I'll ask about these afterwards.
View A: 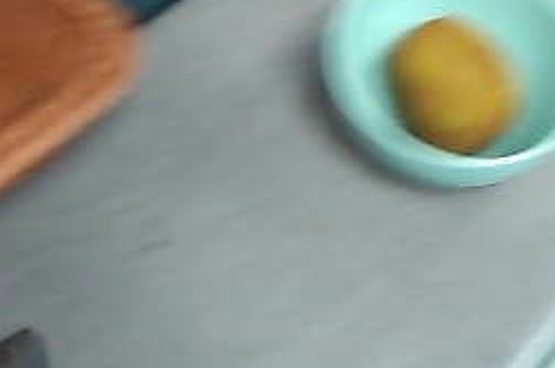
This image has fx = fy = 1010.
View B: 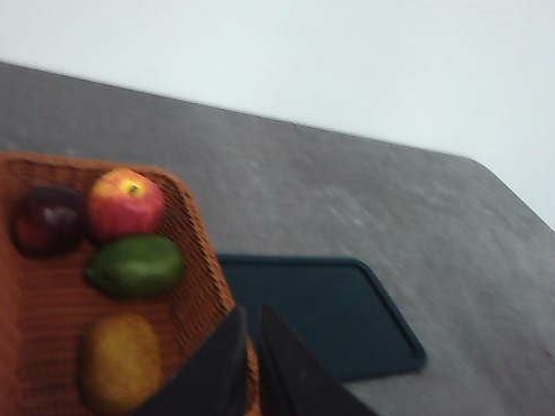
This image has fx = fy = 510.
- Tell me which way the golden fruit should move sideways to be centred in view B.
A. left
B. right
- B
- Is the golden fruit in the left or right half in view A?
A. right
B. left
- A
